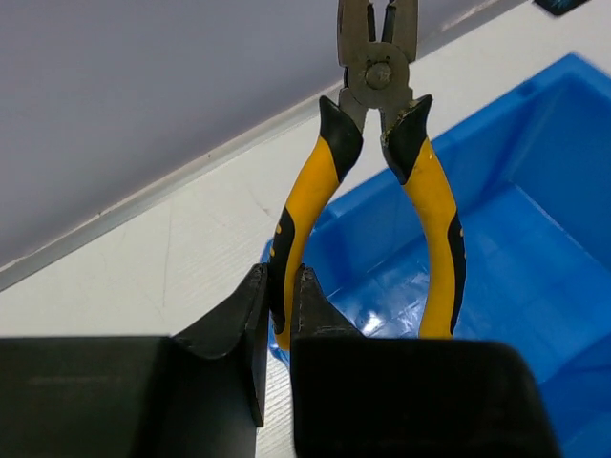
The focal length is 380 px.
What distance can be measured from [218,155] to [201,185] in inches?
1.48

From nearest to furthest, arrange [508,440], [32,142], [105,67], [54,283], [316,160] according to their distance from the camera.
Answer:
[508,440], [316,160], [105,67], [32,142], [54,283]

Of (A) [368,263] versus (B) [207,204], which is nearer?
(A) [368,263]

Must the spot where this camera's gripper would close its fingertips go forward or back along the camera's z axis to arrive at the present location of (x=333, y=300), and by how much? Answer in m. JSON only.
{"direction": "forward", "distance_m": 0.139}

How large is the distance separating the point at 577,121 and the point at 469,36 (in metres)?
0.199

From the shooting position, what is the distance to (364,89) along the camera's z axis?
0.114 m

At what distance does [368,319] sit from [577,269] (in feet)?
0.497

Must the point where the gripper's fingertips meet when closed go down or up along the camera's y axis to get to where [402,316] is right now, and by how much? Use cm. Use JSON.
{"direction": "down", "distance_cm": 4.5}

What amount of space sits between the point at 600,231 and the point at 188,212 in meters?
0.323

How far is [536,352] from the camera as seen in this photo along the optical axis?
0.819ft

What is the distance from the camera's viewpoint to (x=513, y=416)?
0.099 ft

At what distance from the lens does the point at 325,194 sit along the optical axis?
4.74 inches

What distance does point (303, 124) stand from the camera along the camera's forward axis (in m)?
0.366

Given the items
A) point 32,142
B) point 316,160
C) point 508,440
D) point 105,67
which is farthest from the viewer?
point 32,142

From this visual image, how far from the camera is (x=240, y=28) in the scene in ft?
0.971

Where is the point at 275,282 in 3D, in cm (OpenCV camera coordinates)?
(-0.8, 1.7, 12.9)

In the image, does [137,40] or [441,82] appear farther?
[441,82]

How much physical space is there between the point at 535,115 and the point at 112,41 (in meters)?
0.284

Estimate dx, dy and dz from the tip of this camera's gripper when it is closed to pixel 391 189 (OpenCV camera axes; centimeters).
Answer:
(5.7, -4.0, 5.6)

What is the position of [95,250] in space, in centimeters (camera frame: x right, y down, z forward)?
(-19.2, 1.7, 35.3)

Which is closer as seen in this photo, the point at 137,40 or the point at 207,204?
the point at 137,40

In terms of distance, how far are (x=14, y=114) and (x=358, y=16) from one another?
275 mm

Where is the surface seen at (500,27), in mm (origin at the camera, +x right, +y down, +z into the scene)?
(201, -204, 367)

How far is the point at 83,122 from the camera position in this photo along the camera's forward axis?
11.70 inches

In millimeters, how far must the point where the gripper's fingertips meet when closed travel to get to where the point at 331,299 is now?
147

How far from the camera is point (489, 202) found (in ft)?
0.966

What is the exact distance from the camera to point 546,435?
30 mm
